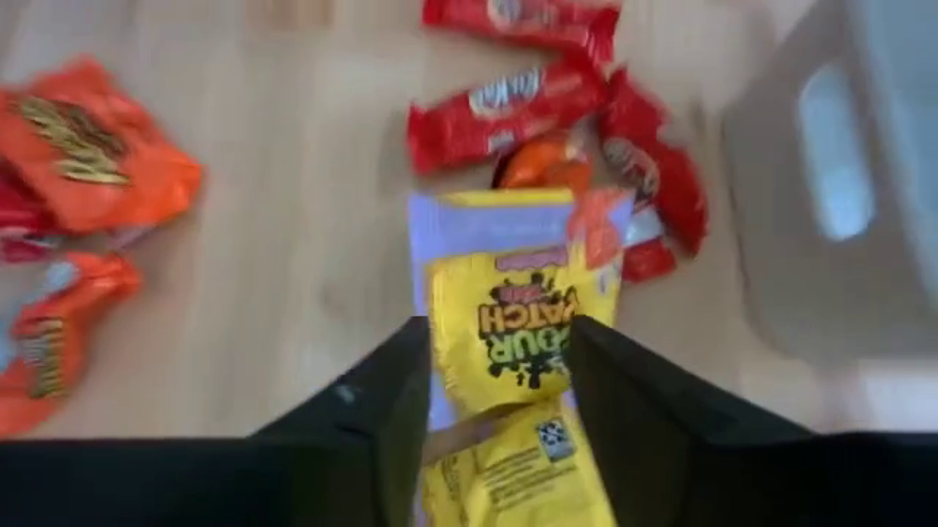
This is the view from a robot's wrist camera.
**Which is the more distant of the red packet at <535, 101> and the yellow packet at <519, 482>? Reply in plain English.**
Of the red packet at <535, 101> and the yellow packet at <519, 482>, the more distant from the viewpoint is the red packet.

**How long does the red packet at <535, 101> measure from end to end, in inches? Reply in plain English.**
Measured end to end, the red packet at <535, 101> is approximately 3.4 in.

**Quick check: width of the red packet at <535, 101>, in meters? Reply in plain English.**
The estimated width of the red packet at <535, 101> is 0.029 m.

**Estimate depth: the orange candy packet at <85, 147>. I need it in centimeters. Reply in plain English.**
The camera is separated from the orange candy packet at <85, 147> by 17.3 cm.

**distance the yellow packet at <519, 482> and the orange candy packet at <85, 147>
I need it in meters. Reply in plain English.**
The straight-line distance between the yellow packet at <519, 482> and the orange candy packet at <85, 147> is 0.194 m.

